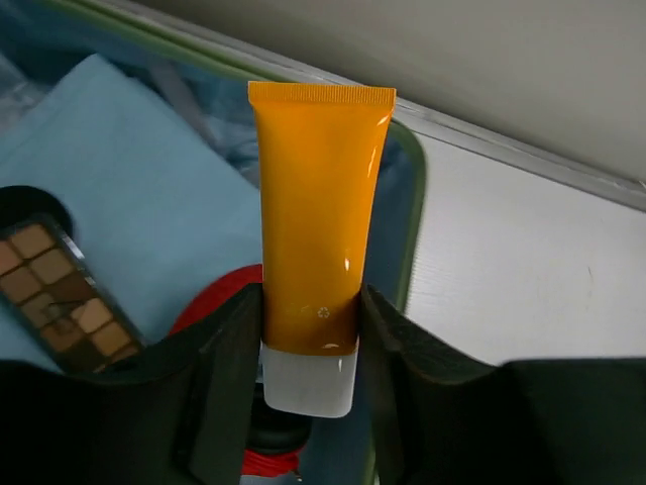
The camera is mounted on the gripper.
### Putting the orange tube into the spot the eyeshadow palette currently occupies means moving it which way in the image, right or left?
Left.

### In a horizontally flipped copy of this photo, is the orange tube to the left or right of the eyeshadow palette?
Left.

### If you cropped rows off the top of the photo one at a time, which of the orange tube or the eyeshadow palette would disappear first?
The orange tube.

